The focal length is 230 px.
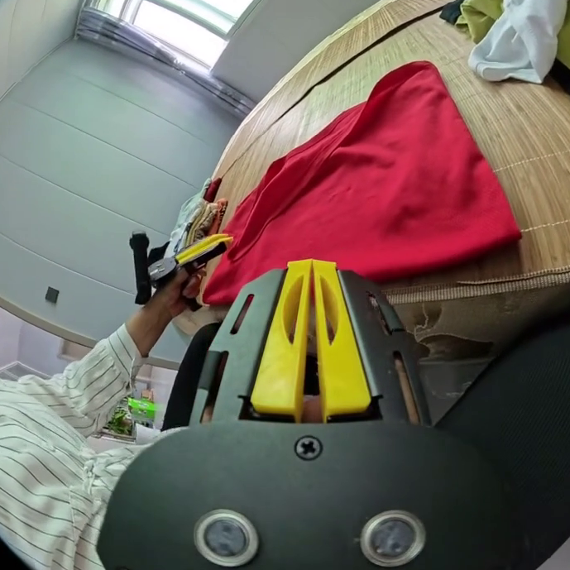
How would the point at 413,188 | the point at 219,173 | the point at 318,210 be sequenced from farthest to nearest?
the point at 219,173 > the point at 318,210 > the point at 413,188

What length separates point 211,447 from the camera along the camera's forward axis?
1.90 inches

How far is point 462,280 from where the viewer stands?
0.150 metres

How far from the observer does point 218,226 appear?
34.51 inches

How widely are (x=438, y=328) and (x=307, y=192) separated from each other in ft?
1.077

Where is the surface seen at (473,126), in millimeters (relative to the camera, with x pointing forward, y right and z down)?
(173, 222, -191)

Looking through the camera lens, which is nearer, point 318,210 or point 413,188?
point 413,188

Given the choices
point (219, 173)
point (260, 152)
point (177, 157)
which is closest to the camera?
point (260, 152)

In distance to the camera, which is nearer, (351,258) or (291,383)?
(291,383)

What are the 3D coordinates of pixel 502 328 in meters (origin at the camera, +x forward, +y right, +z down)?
(0.141, 0.188, 0.042)

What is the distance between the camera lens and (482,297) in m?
0.136

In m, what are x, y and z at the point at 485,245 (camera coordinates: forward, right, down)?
(0.135, 0.157, -0.030)

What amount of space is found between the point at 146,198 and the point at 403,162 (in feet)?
7.708

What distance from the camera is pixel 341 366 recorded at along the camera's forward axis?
0.070m

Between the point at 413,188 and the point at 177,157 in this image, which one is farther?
the point at 177,157

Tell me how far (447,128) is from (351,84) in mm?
438

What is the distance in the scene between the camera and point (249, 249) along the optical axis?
0.530m

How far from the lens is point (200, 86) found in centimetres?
211.8

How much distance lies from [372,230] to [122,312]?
2.200m

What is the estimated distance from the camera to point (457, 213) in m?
0.164

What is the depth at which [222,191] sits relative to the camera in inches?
43.57

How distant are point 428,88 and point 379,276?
312 millimetres

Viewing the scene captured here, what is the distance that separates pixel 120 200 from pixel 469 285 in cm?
247.8
